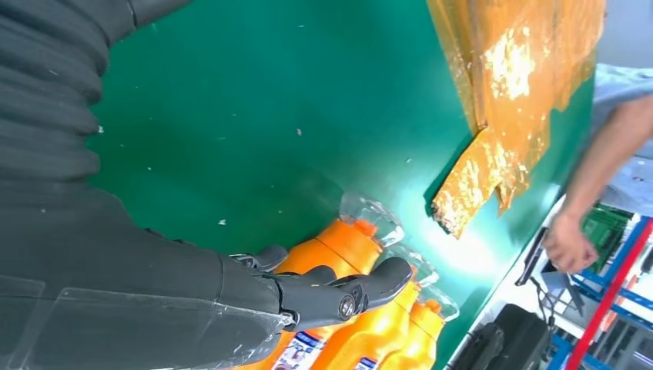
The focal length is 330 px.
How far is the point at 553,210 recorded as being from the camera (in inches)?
29.70

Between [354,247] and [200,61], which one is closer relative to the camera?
[200,61]

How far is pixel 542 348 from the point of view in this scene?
777 millimetres

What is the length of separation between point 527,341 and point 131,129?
34.88 inches

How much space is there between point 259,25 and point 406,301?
0.283 meters

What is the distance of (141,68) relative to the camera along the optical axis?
0.570 ft

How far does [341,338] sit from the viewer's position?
30.7 centimetres

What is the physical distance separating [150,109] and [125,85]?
16 millimetres

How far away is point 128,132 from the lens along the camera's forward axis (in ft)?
0.594

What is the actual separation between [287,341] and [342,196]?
12.7 cm

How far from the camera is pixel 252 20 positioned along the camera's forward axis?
199mm

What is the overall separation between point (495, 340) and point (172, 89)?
0.773 m

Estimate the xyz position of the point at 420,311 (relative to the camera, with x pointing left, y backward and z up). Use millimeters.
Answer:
(-120, -417, -153)

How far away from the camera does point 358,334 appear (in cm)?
30.9

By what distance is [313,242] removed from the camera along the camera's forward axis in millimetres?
273

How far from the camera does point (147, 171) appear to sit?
195mm

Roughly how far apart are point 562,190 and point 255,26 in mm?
801

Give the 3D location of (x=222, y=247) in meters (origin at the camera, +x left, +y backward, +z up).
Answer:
(0.077, -0.246, -0.043)

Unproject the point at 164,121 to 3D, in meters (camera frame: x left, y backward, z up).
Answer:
(0.093, -0.190, 0.039)
